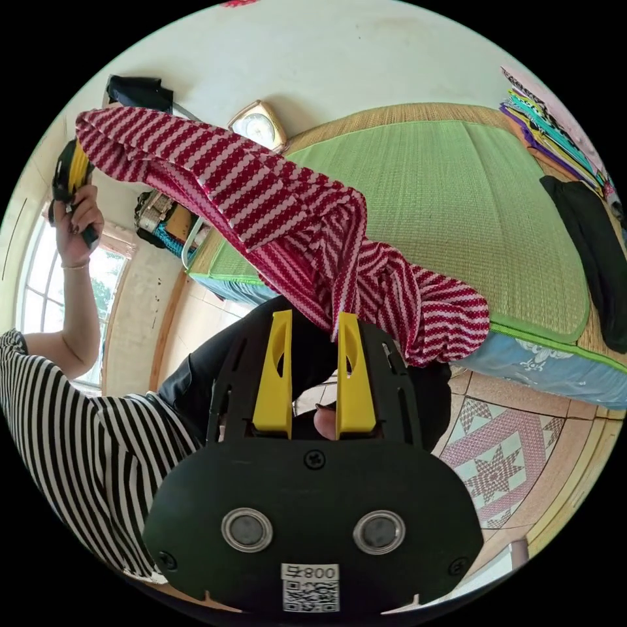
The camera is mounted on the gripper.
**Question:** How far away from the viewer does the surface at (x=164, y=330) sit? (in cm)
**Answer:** 201.3 centimetres

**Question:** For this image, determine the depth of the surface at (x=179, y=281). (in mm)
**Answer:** 2025 millimetres

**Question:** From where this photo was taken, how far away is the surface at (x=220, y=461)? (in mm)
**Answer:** 42 millimetres

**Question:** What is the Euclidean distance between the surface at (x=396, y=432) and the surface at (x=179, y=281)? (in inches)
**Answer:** 106.6 inches

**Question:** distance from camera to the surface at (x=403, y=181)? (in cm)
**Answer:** 29.2 centimetres

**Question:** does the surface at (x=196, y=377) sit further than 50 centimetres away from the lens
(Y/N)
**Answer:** N

